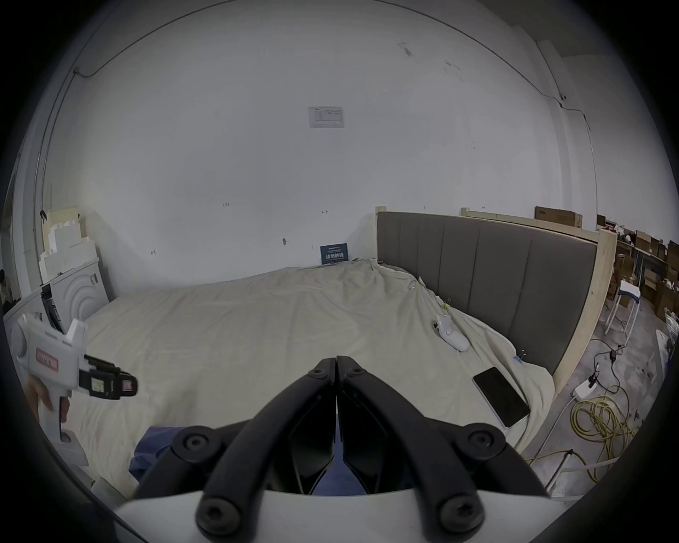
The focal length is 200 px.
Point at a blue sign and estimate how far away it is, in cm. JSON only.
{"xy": [331, 253], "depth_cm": 129.1}
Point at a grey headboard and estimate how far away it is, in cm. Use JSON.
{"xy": [515, 291], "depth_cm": 35.0}
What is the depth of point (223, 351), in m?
0.483
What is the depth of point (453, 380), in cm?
34.4
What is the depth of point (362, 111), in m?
1.051
